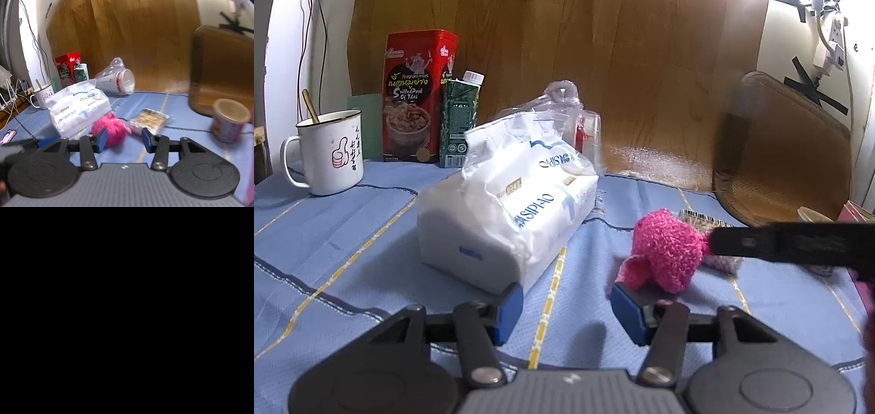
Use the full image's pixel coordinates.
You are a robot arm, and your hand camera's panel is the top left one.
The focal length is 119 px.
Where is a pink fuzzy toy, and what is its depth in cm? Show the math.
Location: (111, 128)
Endpoints: (98, 119), (121, 142)
Apparent span = sqrt((121 - 98)^2 + (142 - 119)^2) = 33 px
Real span: about 5.8 cm
Distance = focal length * real span / apparent span = 119 * 5.8 / 33 = 20.9 cm
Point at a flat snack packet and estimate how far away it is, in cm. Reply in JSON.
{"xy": [152, 118], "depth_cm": 23.0}
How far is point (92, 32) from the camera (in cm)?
44.0
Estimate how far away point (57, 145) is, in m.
0.07
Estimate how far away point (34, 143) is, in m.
0.17
